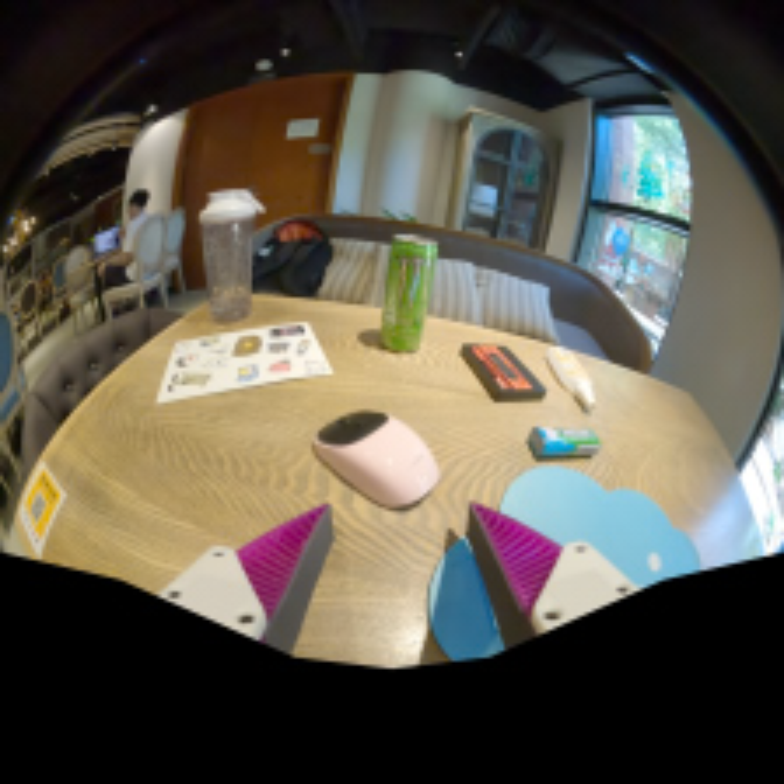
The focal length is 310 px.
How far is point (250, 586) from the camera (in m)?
0.07
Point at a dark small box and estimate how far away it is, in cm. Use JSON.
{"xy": [498, 372], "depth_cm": 37.1}
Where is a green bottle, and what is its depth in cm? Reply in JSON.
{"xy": [411, 260], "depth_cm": 34.0}
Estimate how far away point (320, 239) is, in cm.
127.2
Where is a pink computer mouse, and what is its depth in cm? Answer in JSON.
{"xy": [379, 456], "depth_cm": 21.8}
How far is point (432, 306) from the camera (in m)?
1.08
